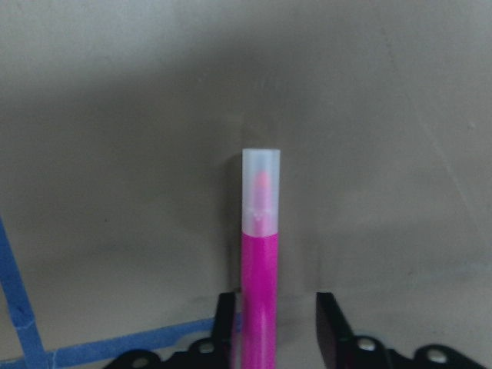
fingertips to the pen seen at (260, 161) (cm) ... 7
